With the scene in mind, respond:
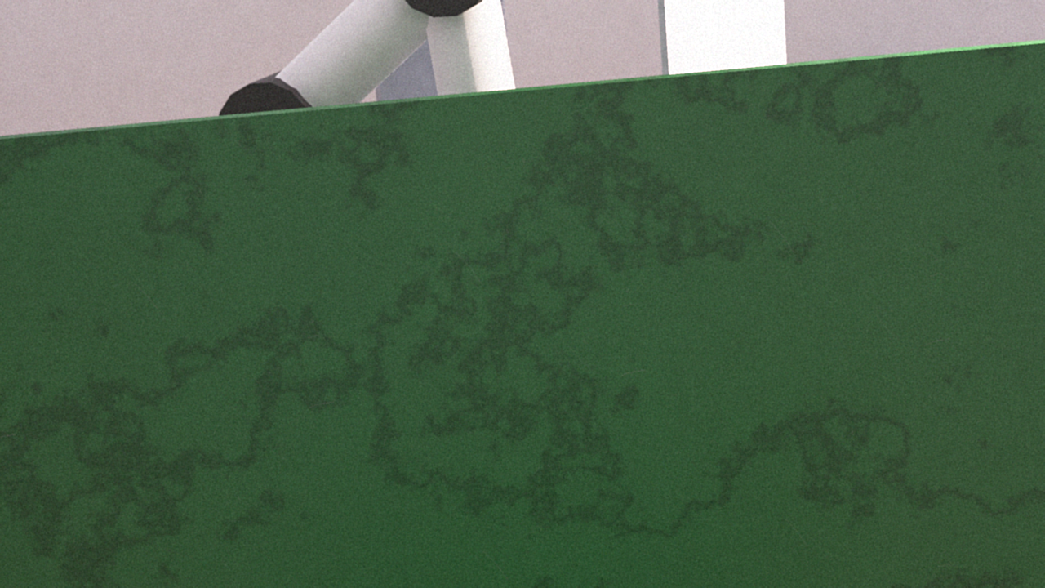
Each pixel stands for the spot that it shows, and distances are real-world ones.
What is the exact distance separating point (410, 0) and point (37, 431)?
0.539 m

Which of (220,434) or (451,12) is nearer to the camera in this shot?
(220,434)

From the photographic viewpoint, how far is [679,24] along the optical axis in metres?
1.693

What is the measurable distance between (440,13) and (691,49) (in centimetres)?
24.5

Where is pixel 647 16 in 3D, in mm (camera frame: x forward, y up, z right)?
(5273, 814, 368)

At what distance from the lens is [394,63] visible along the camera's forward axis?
1.714 metres

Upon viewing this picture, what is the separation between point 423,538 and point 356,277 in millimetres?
219

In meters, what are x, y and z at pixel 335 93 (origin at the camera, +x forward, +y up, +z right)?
(1.714, 0.191, -0.179)

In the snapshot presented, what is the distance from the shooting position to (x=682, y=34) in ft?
5.576

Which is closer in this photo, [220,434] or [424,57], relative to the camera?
[220,434]

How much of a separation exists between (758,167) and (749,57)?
454 millimetres

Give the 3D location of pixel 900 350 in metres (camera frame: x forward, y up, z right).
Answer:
(1.421, -0.045, 0.299)

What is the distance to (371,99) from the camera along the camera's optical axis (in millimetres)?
5202

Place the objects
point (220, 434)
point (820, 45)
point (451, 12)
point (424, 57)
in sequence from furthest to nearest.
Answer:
point (820, 45), point (424, 57), point (451, 12), point (220, 434)

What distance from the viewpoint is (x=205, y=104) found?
5.134 meters

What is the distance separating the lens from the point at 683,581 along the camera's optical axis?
1450 mm

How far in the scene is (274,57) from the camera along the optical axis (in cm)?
513.5

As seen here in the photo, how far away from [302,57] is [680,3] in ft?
1.196

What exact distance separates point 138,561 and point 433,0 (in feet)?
1.904

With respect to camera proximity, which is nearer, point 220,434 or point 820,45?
point 220,434

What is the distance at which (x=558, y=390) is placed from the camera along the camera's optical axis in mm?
1405

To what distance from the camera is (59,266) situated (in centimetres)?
135.1

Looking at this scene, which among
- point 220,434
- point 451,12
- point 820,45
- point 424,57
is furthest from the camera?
point 820,45
